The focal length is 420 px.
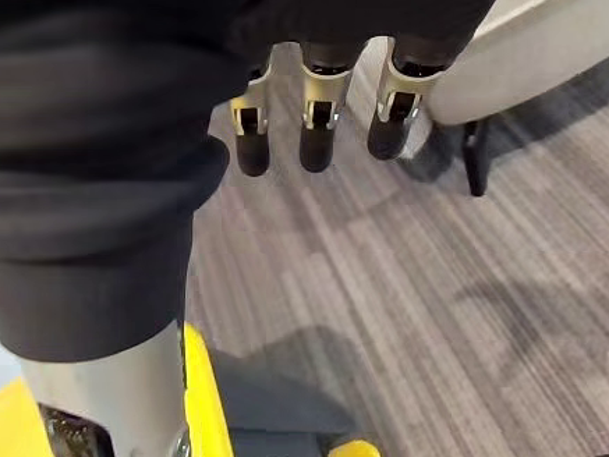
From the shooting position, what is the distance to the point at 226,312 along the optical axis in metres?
0.73

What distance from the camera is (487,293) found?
58.1 cm

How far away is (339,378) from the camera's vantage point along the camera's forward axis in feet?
1.97

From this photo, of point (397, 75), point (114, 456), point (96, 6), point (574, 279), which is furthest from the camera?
point (574, 279)

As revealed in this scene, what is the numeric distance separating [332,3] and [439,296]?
22.64 inches

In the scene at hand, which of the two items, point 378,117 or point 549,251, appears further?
point 549,251

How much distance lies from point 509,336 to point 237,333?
1.304ft

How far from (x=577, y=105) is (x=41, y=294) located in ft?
2.45

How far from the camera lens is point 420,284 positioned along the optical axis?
617 millimetres

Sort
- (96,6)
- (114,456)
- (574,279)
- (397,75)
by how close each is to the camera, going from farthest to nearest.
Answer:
(574,279), (397,75), (114,456), (96,6)

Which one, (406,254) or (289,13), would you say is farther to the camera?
(406,254)

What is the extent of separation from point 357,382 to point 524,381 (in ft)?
0.66

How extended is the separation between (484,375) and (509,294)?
10.9 centimetres

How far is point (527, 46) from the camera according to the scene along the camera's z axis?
16.09 inches

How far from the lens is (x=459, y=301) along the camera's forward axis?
0.59 m

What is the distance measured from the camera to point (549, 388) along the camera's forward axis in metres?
0.52

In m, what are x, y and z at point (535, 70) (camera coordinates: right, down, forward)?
(0.226, -0.155, 0.450)

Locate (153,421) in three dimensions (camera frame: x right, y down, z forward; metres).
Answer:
(-0.024, 0.031, 0.064)

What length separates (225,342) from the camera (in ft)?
2.30

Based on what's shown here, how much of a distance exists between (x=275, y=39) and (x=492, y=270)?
0.58 metres

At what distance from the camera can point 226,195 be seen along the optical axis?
838mm

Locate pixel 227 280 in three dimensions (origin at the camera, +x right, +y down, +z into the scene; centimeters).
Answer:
(-14.0, 9.5, 75.4)

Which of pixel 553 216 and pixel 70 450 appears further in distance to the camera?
pixel 553 216
